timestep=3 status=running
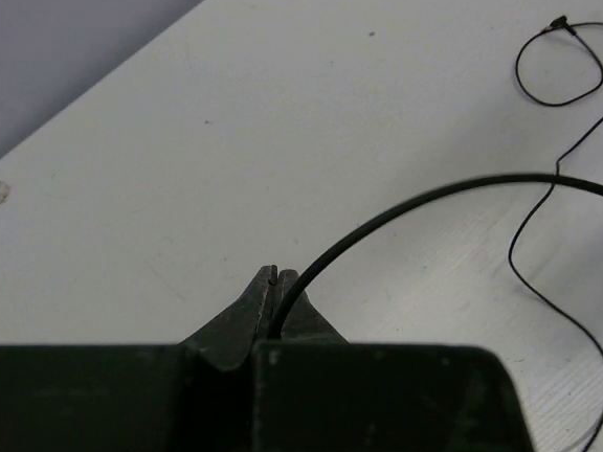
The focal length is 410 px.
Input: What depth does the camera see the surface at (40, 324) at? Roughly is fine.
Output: about 408 millimetres
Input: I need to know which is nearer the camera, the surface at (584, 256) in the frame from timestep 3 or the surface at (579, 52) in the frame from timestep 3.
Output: the surface at (584, 256) in the frame from timestep 3
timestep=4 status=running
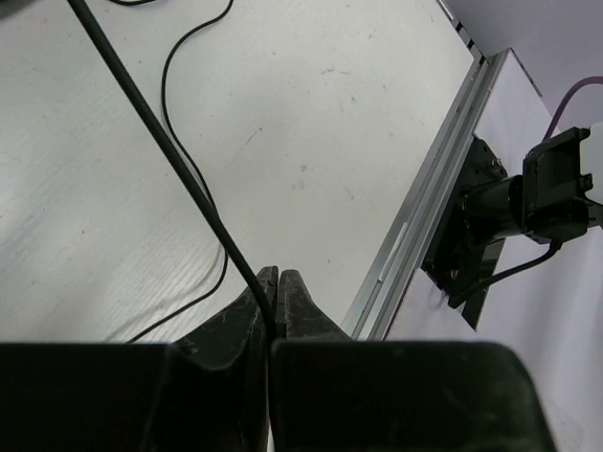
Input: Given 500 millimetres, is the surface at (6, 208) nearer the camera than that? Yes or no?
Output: yes
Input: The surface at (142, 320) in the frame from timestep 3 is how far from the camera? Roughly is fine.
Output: about 386 millimetres
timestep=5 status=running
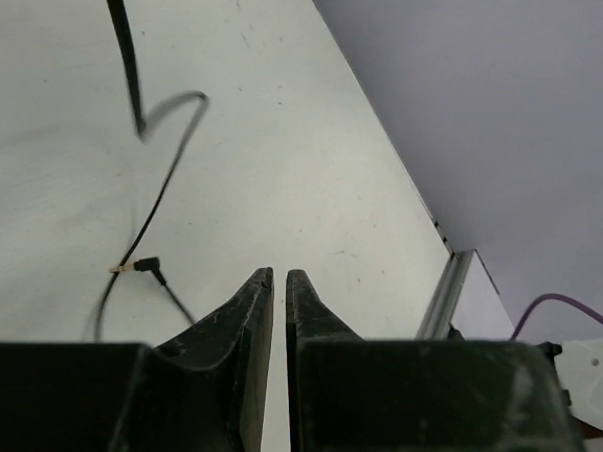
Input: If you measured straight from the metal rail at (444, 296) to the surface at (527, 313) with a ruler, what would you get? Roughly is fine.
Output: about 215 millimetres
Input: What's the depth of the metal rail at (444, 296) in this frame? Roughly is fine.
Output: about 568 millimetres
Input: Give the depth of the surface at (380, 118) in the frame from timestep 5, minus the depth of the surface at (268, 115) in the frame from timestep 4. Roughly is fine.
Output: 306 millimetres
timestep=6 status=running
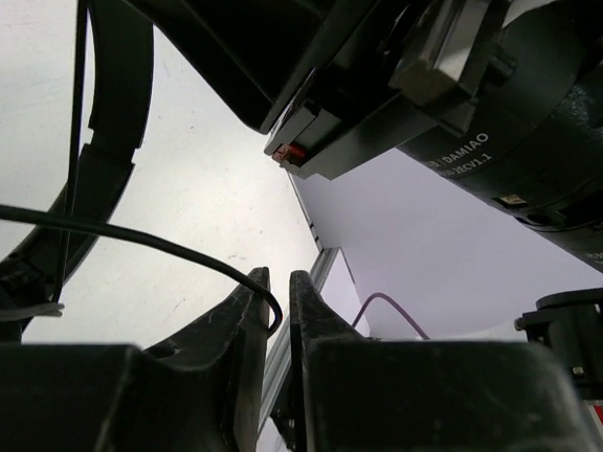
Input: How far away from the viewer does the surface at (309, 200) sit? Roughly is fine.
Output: about 783 millimetres
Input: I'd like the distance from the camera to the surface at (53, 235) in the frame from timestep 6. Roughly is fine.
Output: about 173 millimetres
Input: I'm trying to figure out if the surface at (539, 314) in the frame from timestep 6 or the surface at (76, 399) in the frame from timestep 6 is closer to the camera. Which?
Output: the surface at (76, 399) in the frame from timestep 6
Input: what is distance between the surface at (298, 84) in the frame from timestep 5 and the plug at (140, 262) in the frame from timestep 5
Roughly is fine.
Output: about 293 millimetres
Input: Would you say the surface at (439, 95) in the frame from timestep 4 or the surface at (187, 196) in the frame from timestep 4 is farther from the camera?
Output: the surface at (439, 95) in the frame from timestep 4
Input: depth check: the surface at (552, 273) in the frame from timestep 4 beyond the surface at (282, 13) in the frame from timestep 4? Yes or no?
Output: yes
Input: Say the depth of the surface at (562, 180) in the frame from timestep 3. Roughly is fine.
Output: about 354 millimetres
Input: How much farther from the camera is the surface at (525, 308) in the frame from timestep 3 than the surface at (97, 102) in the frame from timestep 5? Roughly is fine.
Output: 53 millimetres
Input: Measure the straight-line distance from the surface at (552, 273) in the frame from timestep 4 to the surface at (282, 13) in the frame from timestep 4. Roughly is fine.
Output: about 502 millimetres
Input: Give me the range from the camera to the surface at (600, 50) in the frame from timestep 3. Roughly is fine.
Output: about 396 millimetres
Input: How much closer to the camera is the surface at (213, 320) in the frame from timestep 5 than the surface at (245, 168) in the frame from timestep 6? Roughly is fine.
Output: 483 millimetres
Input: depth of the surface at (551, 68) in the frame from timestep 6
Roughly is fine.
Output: about 86 millimetres
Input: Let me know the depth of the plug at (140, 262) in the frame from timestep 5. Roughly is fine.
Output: about 253 millimetres
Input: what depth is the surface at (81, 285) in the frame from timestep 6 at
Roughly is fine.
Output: about 321 millimetres
